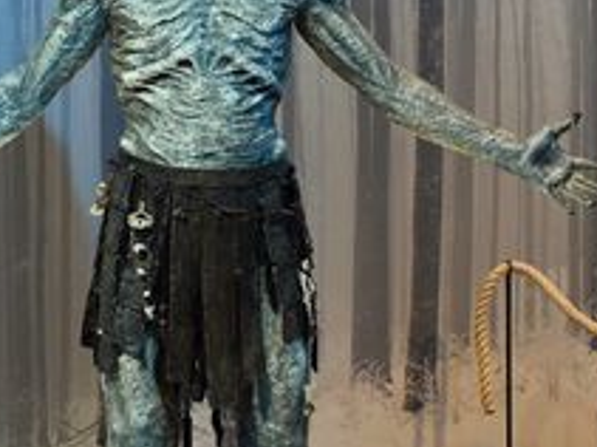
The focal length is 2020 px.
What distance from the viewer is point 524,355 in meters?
6.47

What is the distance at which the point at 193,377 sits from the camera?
14.8 ft

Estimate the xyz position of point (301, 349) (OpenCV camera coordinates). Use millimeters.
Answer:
(6, 281, 4496)

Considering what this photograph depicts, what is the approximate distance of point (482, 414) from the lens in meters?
6.36

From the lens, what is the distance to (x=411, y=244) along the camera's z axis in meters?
6.15

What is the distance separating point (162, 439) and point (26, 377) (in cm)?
95

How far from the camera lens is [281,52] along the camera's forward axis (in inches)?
177

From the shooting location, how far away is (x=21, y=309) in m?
5.32

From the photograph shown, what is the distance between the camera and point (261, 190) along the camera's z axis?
4447 millimetres

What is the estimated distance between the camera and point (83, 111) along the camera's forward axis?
543cm

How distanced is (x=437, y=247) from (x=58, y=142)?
1389mm

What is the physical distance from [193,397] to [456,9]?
212 centimetres

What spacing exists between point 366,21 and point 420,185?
1.74ft

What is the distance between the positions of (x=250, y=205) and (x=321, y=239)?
1.54 meters

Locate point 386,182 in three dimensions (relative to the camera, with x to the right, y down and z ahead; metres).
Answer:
(0.26, -0.12, 6.07)

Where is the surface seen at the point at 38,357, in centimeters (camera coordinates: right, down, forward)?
(-70, 36, 537)

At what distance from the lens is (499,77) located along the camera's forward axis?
6.37 m

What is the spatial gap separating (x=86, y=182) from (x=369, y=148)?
985 millimetres
